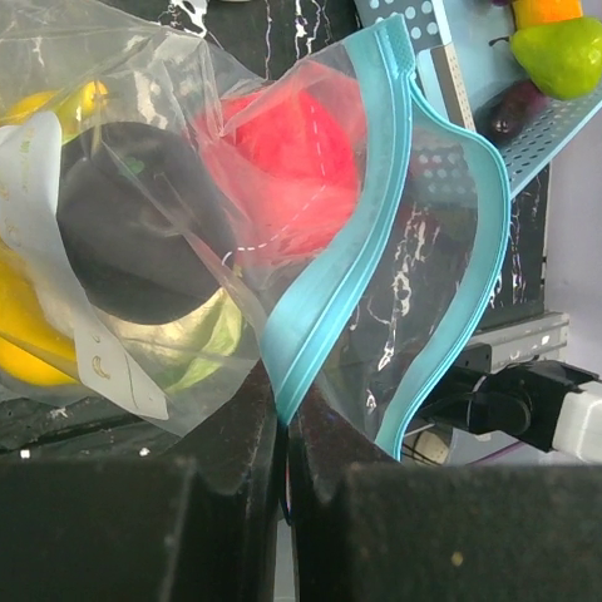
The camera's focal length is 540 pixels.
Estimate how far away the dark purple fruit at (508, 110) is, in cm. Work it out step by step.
Real size: about 4.2 cm
Endpoints: (494, 96), (525, 126)
Apparent size = sqrt((525 - 494)^2 + (126 - 96)^2) = 43 px
Distance = focal length * real size / apparent size = 540 * 4.2 / 43 = 52.7 cm
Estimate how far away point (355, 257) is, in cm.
11.2
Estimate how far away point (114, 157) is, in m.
0.190
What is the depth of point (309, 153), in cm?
18.0
